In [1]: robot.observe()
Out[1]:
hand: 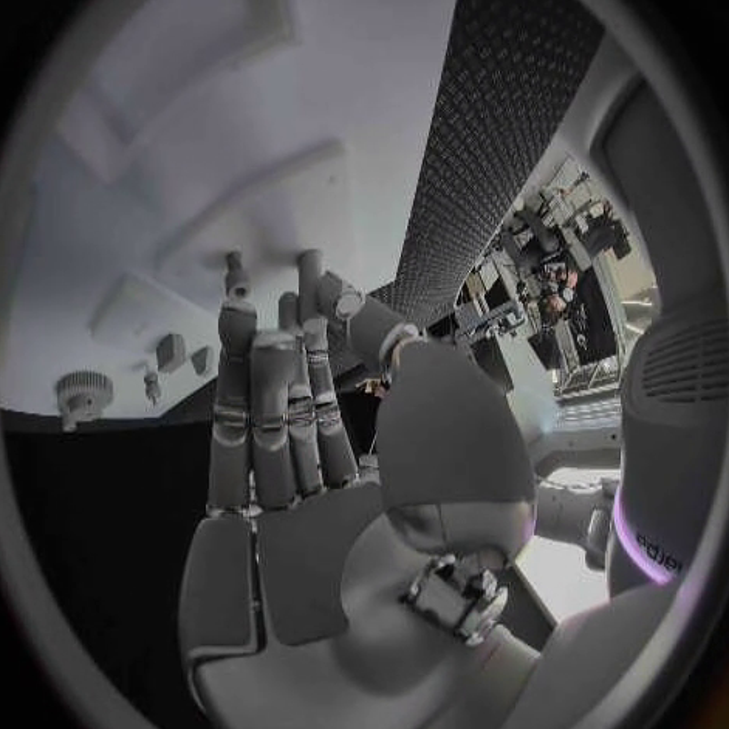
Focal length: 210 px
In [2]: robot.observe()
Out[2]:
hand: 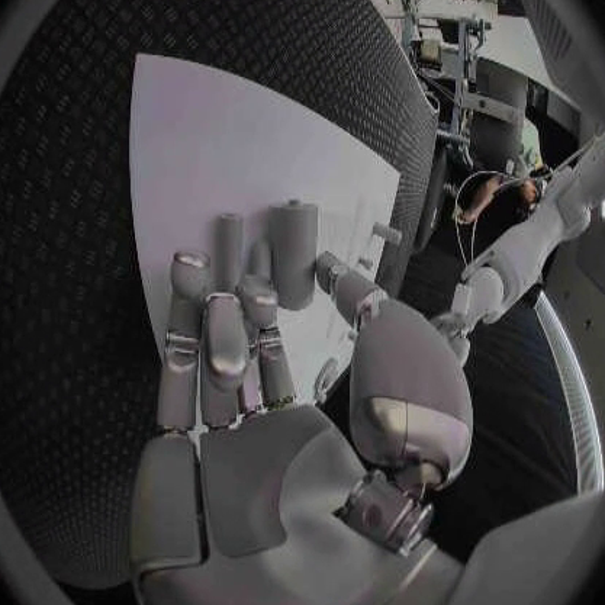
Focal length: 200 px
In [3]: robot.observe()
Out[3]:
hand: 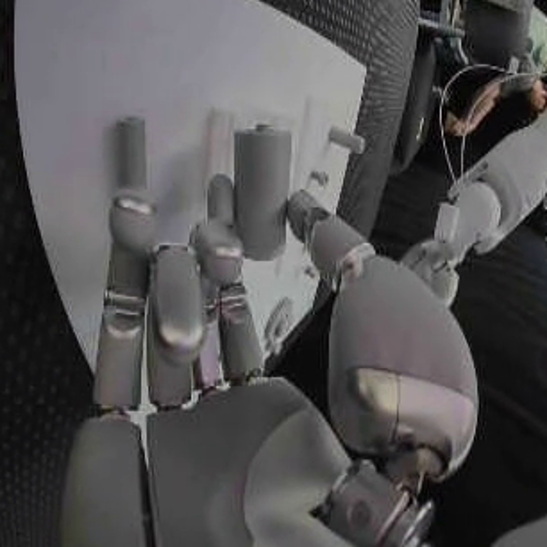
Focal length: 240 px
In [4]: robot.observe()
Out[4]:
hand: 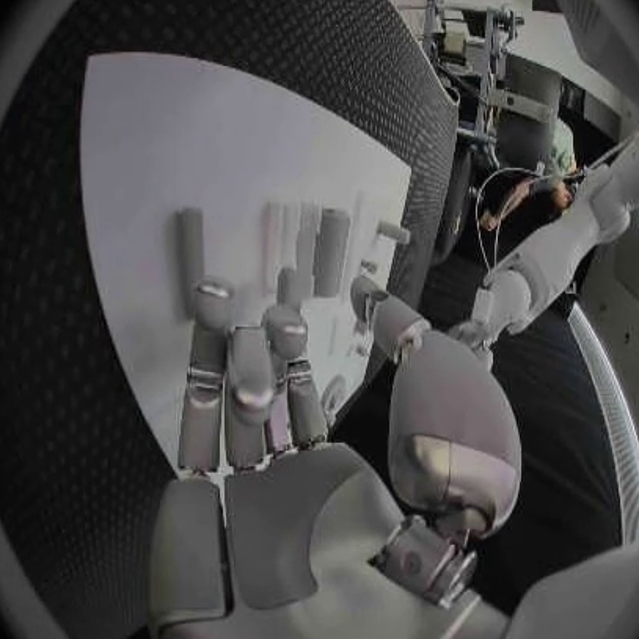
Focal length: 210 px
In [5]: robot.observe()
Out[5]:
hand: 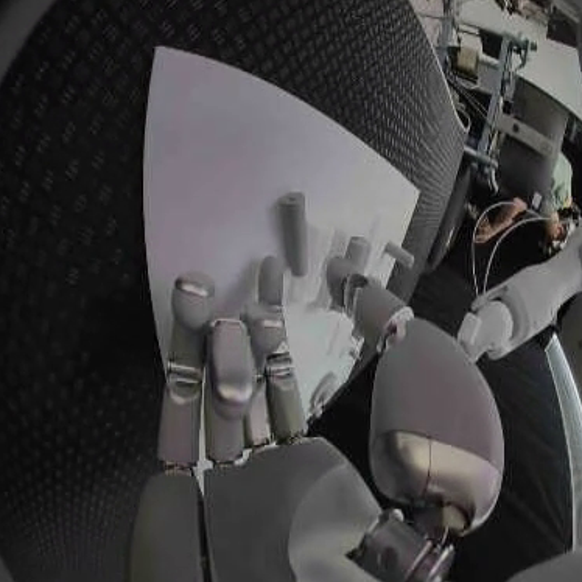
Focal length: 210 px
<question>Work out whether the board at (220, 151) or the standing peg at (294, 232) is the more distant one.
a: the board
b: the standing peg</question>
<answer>b</answer>
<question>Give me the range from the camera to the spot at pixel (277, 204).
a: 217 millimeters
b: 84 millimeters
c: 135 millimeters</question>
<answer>c</answer>
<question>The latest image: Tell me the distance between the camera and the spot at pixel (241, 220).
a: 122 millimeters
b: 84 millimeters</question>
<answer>a</answer>
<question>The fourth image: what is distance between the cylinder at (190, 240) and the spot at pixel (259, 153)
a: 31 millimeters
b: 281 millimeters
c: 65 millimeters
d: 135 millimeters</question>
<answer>c</answer>
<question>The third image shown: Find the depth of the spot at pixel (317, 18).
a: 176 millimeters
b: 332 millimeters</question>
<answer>a</answer>
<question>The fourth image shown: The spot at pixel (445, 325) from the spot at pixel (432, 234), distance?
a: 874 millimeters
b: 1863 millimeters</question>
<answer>a</answer>
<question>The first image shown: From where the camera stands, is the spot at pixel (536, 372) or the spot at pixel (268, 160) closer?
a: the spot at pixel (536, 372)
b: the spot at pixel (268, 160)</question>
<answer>b</answer>
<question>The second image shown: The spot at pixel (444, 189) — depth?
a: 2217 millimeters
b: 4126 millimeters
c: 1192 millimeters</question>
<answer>c</answer>
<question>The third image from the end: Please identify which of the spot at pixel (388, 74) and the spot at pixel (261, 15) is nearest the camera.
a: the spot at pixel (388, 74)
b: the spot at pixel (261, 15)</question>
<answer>b</answer>
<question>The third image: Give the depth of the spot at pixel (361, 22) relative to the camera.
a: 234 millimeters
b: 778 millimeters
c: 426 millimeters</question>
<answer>a</answer>
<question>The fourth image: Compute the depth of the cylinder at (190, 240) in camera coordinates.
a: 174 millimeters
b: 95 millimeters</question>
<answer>b</answer>
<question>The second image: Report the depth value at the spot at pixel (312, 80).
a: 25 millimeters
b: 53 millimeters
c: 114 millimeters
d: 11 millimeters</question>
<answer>c</answer>
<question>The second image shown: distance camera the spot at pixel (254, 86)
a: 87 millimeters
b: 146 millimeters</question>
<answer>a</answer>
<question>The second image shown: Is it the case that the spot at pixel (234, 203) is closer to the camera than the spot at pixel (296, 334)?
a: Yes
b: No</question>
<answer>a</answer>
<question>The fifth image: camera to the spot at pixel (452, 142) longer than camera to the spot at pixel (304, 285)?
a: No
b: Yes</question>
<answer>b</answer>
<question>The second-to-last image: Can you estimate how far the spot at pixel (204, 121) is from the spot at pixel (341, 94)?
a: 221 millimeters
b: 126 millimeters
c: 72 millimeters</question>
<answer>b</answer>
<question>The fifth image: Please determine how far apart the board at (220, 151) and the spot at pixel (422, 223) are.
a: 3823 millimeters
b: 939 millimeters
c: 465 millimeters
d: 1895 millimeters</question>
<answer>c</answer>
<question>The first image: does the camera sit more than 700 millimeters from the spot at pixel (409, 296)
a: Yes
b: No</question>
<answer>b</answer>
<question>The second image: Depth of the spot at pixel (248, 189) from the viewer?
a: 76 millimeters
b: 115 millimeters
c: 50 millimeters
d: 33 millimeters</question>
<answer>b</answer>
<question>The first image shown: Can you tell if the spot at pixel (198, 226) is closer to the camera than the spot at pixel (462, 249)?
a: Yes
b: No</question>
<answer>a</answer>
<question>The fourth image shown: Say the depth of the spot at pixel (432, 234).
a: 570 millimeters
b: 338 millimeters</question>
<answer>a</answer>
